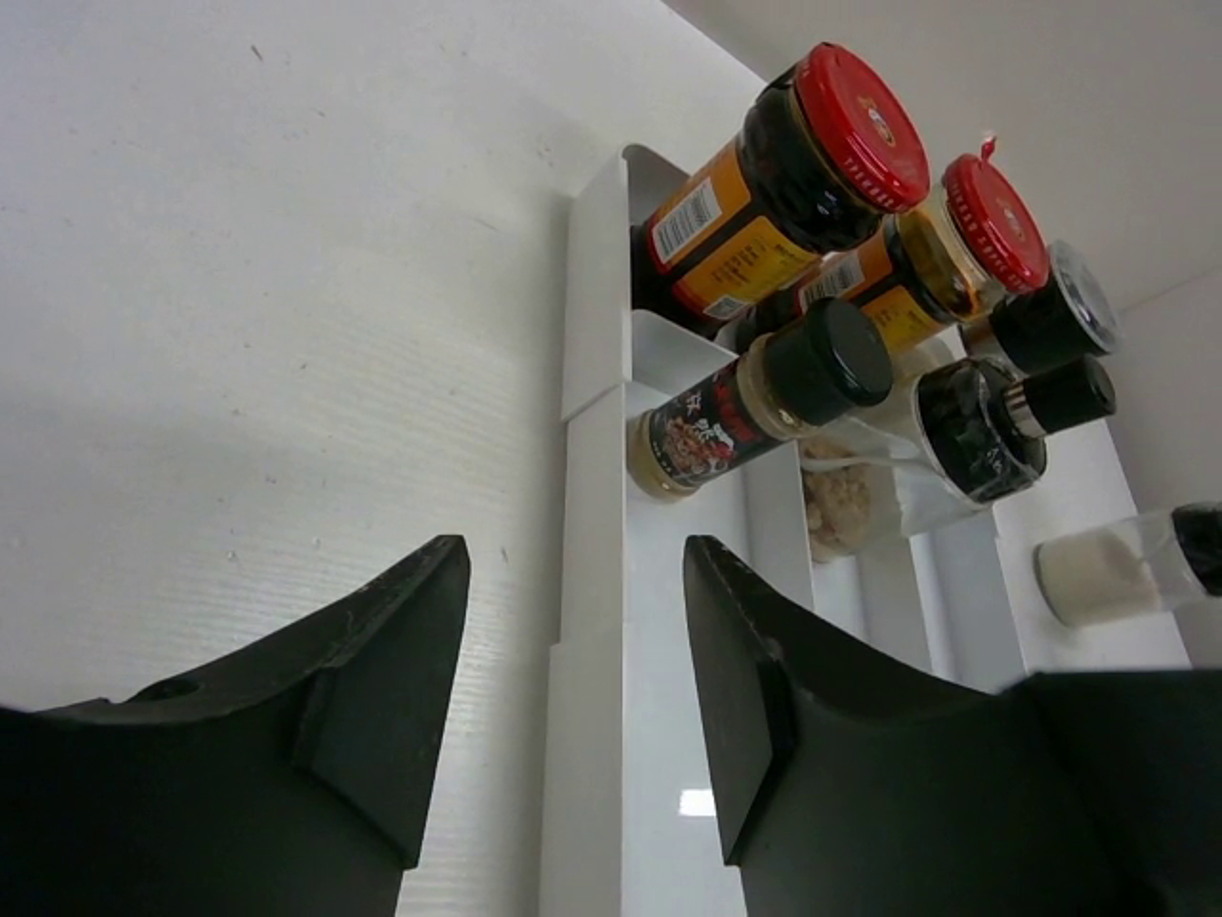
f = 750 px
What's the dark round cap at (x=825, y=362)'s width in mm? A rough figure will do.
Around 42 mm.
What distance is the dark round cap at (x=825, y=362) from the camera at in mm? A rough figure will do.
Around 236 mm.
